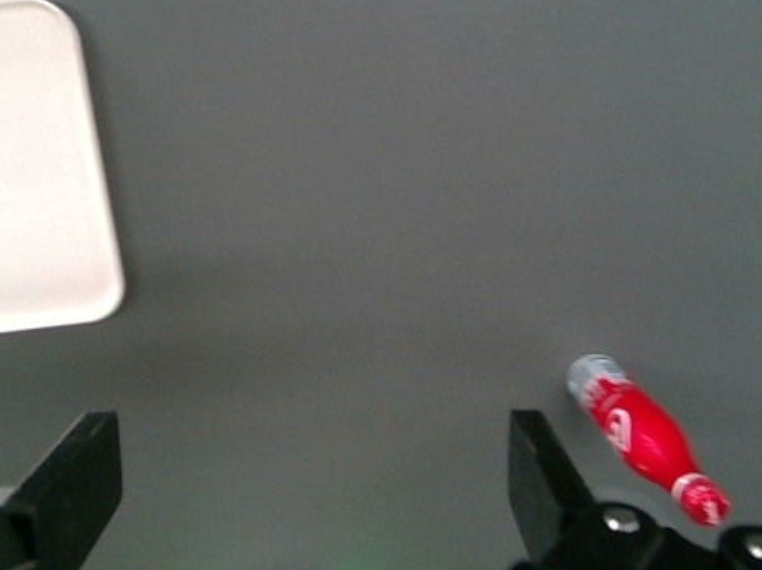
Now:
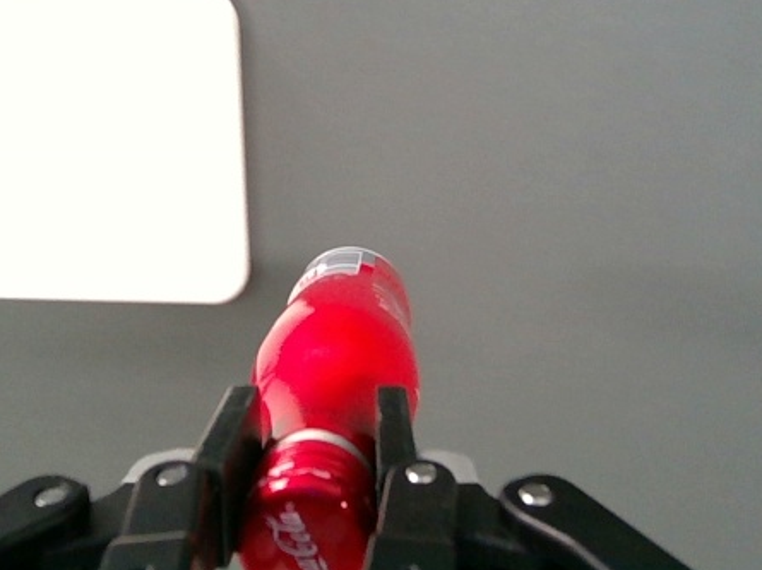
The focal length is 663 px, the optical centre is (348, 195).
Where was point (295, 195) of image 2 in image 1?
[161, 204]
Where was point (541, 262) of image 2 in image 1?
[409, 238]
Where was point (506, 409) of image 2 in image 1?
[393, 380]
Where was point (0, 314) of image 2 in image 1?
out of view
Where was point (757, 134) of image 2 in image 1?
[585, 97]
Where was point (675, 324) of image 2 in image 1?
[535, 278]
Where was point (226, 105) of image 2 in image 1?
[78, 121]
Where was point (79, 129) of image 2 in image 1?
out of view
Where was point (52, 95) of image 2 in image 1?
out of view
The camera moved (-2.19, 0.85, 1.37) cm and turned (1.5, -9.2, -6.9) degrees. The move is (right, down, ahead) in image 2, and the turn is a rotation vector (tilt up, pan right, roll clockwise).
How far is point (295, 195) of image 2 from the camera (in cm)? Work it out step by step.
Same point in image 1: (161, 204)
Lens distortion: small
Without the rotation = (161, 204) rotated by (-1.5, 9.2, 6.9) degrees = (271, 205)
Shift in x = 271 - 295 = -24 px
Pixels from centre = 271 - 348 = -77 px
Depth = (focal length × move right - pixels from centre × move ahead) / shift = (663 × (-2.19) - (-77) × 1.37) / (-24) = (-1451.97 - (-105.49)) / (-24) = -1346.48 / (-24) = 56.1 cm
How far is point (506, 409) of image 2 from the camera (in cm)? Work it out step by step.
Same point in image 1: (393, 380)
Lens distortion: small
Without the rotation = (393, 380) rotated by (-1.5, 9.2, 6.9) degrees = (478, 414)
Shift in x = 478 - 506 = -28 px
Pixels from centre = 478 - 348 = 130 px
Depth = (focal length × move right - pixels from centre × move ahead) / shift = (663 × (-2.19) - 130 × 1.37) / (-28) = (-1451.97 - 178.1) / (-28) = -1630.07 / (-28) = 58.2 cm
